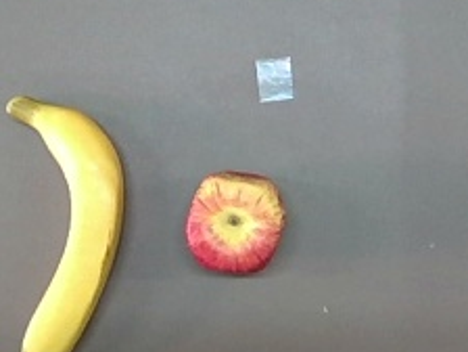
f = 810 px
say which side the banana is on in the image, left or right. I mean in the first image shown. Left.
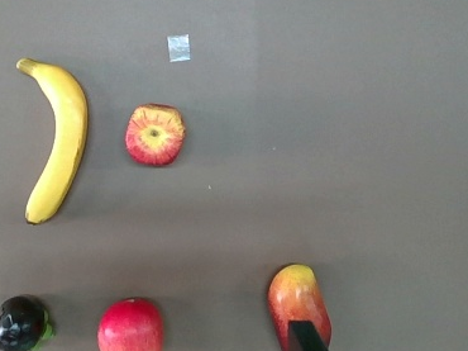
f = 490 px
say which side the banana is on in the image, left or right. Left.
